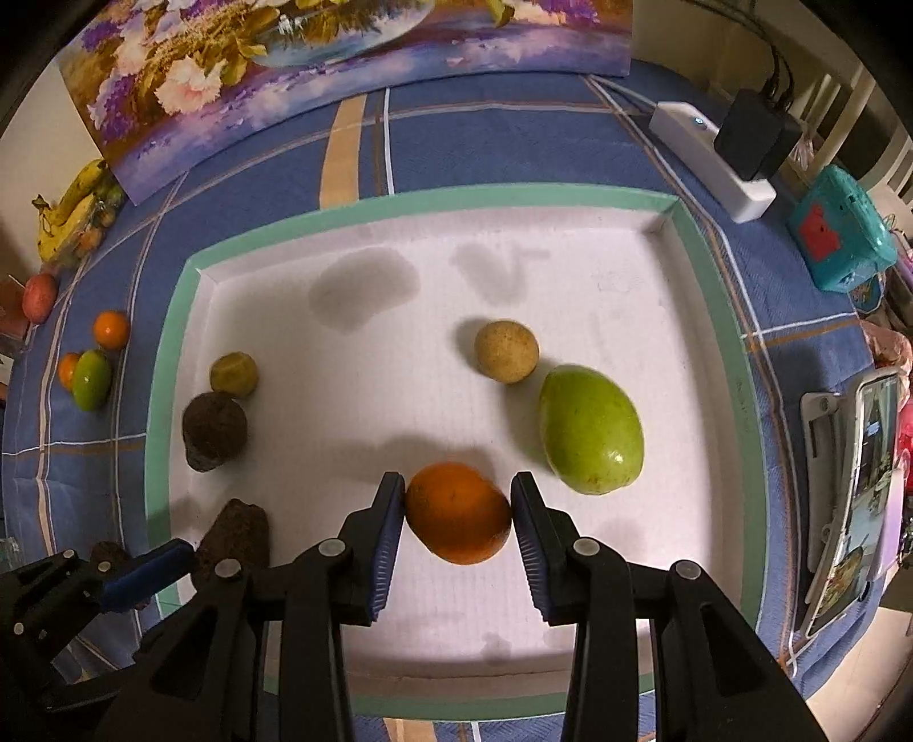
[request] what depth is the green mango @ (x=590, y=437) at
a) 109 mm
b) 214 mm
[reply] a
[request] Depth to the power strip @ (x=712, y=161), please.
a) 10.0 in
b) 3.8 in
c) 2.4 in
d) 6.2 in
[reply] d
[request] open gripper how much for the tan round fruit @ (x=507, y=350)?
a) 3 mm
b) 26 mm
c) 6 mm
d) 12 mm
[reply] b
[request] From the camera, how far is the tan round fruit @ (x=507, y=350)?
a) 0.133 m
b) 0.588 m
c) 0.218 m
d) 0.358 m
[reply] a
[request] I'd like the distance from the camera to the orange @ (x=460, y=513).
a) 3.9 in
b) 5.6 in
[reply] a
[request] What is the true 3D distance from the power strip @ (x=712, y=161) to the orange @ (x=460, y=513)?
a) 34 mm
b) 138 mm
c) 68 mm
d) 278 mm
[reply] d
